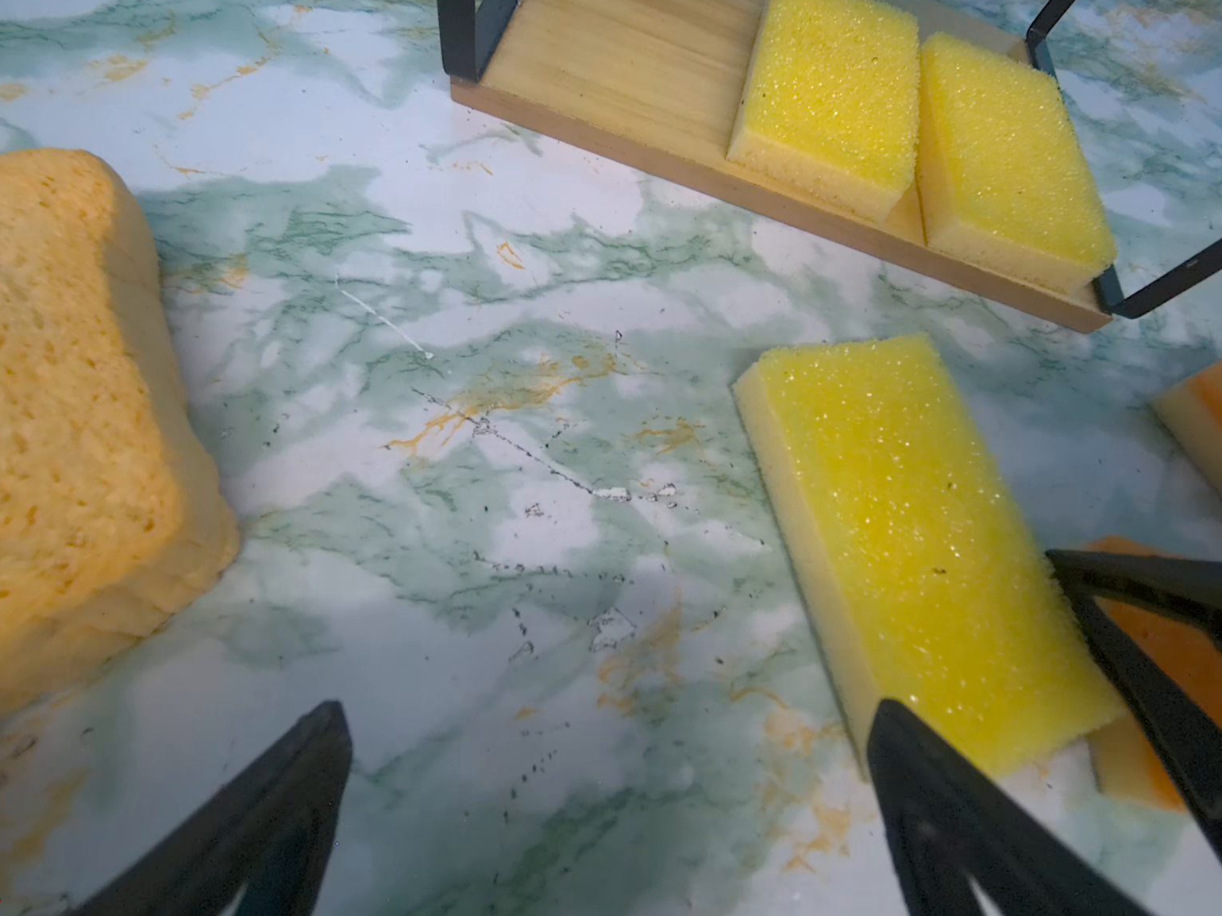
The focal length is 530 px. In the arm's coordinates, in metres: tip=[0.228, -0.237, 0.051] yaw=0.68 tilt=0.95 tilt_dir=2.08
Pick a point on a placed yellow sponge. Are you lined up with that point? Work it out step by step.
Placed yellow sponge: pixel (1015, 216)
Where the gripper would land if it went straight down: (561, 725)
Gap right in the picture ≈ 0.166 m
Gap up in the picture ≈ 0.162 m
Picture right, in the arm's axes = (cos(yaw), sin(yaw)) = (cos(0.68), sin(0.68)) = (0.778, 0.629)
Picture up, in the arm's axes = (-sin(yaw), cos(yaw)) = (-0.629, 0.778)
Move = gap right × picture right + gap up × picture up = 0.166 × (0.778, 0.629) + 0.162 × (-0.629, 0.778) = (0.027, 0.230) m
New position = tip + move = (0.228, -0.237) + (0.027, 0.230) = (0.255, -0.007) m
Length of the move = √(0.027² + 0.230²) = 0.232 m
Lined up (within 0.02 m)? 0.232 ≥ 0.02, so no
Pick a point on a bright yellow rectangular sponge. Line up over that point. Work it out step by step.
Bright yellow rectangular sponge: pixel (935, 603)
Where the gripper would land if it went straight down: (561, 725)
Gap right in the picture ≈ 0.096 m
Gap up in the picture ≈ 0.027 m
Picture right, in the arm's axes = (cos(yaw), sin(yaw)) = (cos(0.68), sin(0.68)) = (0.778, 0.629)
Picture up, in the arm's axes = (-sin(yaw), cos(yaw)) = (-0.629, 0.778)
Move = gap right × picture right + gap up × picture up = 0.096 × (0.778, 0.629) + 0.027 × (-0.629, 0.778) = (0.058, 0.081) m
New position = tip + move = (0.228, -0.237) + (0.058, 0.081) = (0.286, -0.156) m
Length of the move = √(0.058² + 0.081²) = 0.100 m
Lined up before moving (within 0.02 m)? 0.100 ≥ 0.02, so no
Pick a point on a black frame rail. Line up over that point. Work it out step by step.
Black frame rail: pixel (496, 11)
Where the gripper would land if it went straight down: (561, 725)
Gap right in the picture ≈ -0.038 m
Gap up in the picture ≈ 0.241 m
Picture right, in the arm's axes = (cos(yaw), sin(yaw)) = (cos(0.68), sin(0.68)) = (0.778, 0.629)
Picture up, in the arm's axes = (-sin(yaw), cos(yaw)) = (-0.629, 0.778)
Move = gap right × picture right + gap up × picture up = -0.038 × (0.778, 0.629) + 0.241 × (-0.629, 0.778) = (-0.181, 0.164) m
New position = tip + move = (0.228, -0.237) + (-0.181, 0.164) = (0.047, -0.073) m
Length of the move = √((-0.181)² + 0.164²) = 0.244 m
Lined up before moving (within 0.02 m)? 0.244 ≥ 0.02, so no
